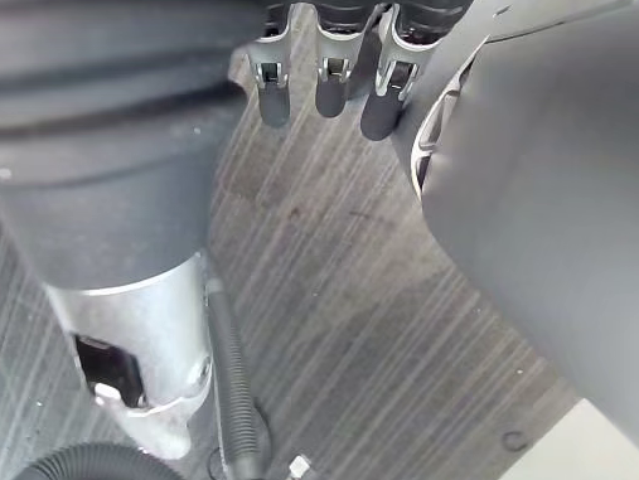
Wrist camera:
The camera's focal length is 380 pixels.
How far away from the viewer does the floor at [304, 292] sit? Answer: 27.5 inches
Roughly how far is pixel [259, 130] from the floor at [304, 292] in the actual scene? Answer: 11.7 inches
Which of the two, pixel [538, 209] or pixel [421, 466], is further from the camera? Answer: Pixel [421, 466]
What's the z-distance of pixel [259, 130] from the camera? Answer: 24.2 inches
Pixel [48, 268]: less than 0.93 inches from camera? Answer yes or no. Answer: No
which one closer to camera, pixel [377, 231] or pixel [575, 325]? Answer: Pixel [575, 325]
Between pixel [421, 466] and pixel [377, 231], what's the distance? Answer: 19.4 inches
